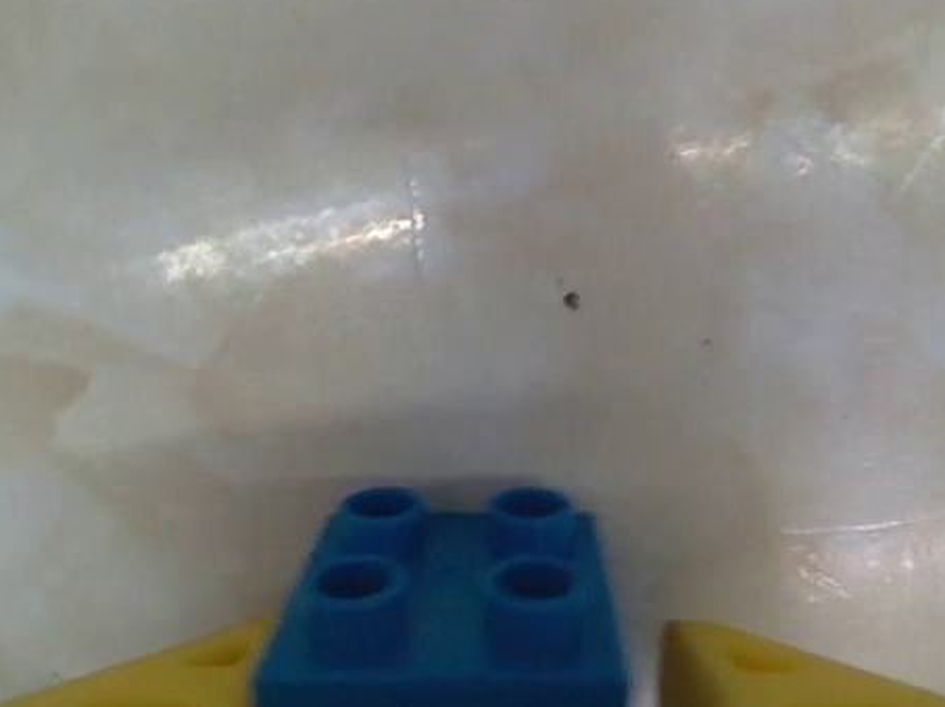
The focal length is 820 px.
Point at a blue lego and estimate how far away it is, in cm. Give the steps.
Position in the image: (443, 685)
Opposite edges: (257, 670), (626, 670)
Size in pixels = 626 − 257 = 369 px
True size ≈ 3.1 cm
Depth = focal length × true size ÷ size in pixels = 820 × 3.1 ÷ 369 = 6.9 cm
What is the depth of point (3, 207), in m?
0.089
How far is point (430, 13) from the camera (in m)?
0.083
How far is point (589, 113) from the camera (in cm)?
8.5
